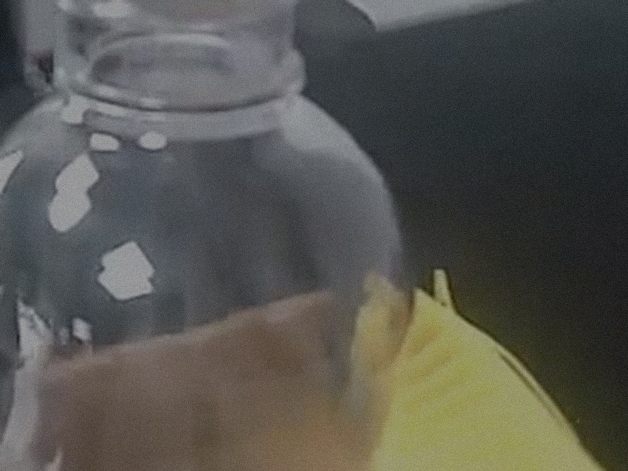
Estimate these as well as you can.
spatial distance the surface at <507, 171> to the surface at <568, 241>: 5.7 centimetres
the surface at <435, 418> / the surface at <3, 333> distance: 4.0 centimetres
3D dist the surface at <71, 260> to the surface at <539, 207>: 44.3 centimetres
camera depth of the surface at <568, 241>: 49.6 centimetres
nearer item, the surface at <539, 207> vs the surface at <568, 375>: the surface at <568, 375>
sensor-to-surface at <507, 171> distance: 54.0 centimetres
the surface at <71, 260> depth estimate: 9.2 centimetres
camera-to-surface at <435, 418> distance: 10.6 centimetres
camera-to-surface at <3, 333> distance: 9.4 centimetres
